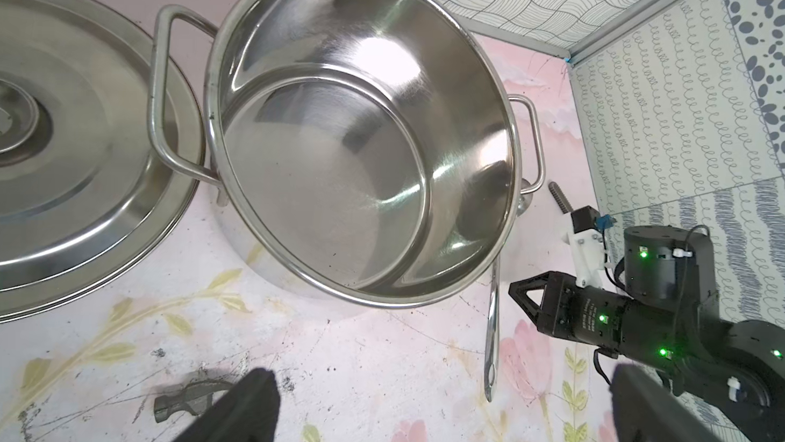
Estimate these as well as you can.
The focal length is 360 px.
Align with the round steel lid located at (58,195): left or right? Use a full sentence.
The round steel lid located at (58,195) lies to the gripper's left.
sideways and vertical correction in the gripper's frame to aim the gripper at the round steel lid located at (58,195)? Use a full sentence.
Aligning the claw with the round steel lid located at (58,195) in the gripper frame takes 299 mm to the left and 48 mm down.
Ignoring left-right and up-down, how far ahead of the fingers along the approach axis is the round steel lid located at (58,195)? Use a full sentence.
The forward distance from the fingertips along the gripper's axis to the round steel lid located at (58,195) is 184 mm.
